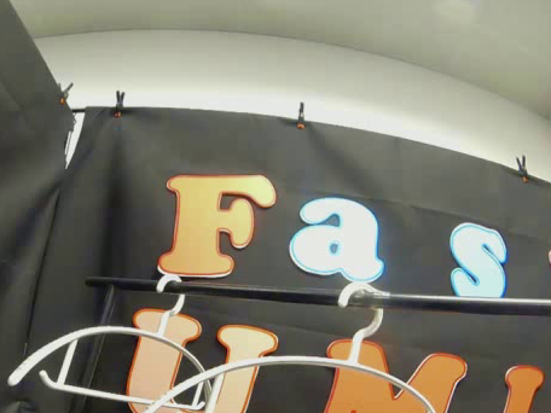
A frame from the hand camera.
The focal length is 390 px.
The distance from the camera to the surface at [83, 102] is 117.0 cm.
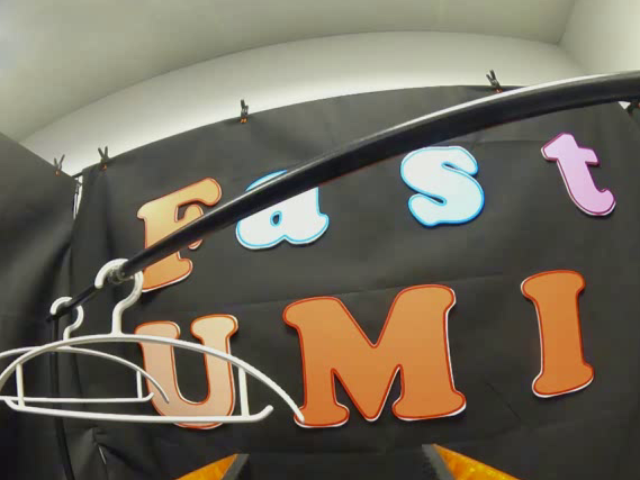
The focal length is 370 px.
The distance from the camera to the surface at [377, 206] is 82.1 cm.
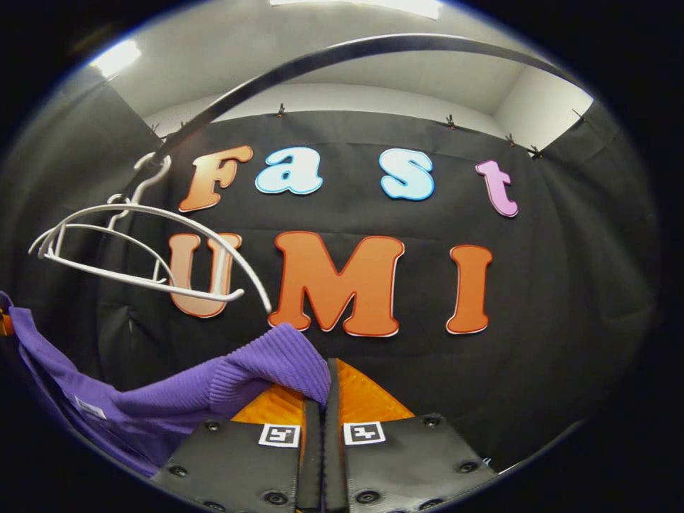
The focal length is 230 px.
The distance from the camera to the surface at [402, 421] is 6.5 cm.
